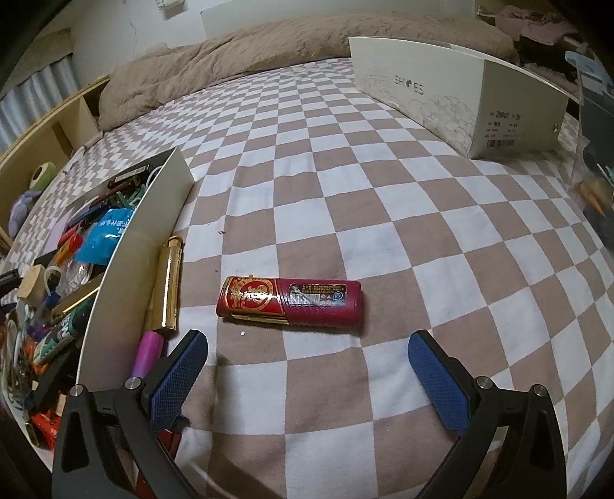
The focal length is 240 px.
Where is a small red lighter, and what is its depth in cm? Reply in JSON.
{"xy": [291, 302], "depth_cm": 11.9}
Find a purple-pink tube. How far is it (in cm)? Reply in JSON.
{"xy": [152, 342], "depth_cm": 11.9}
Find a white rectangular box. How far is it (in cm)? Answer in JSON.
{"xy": [482, 104], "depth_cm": 14.4}
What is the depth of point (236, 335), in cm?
12.5
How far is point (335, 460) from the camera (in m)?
0.078
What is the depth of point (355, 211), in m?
0.166
